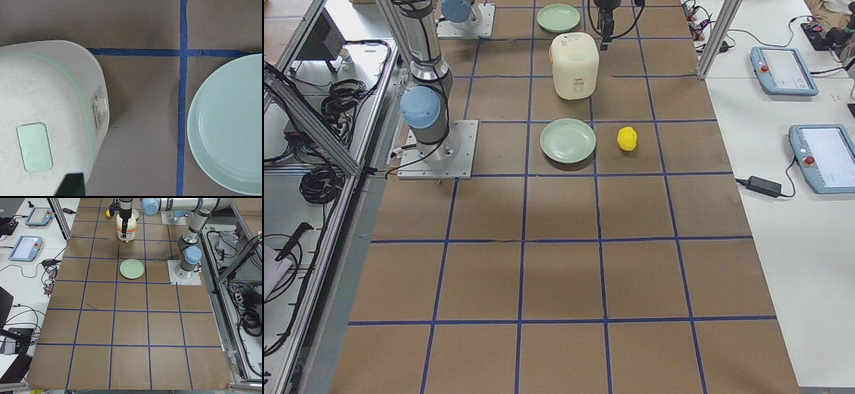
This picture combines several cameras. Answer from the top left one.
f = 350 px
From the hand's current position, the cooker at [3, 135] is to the left.
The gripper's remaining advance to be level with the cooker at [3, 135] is 6 inches.
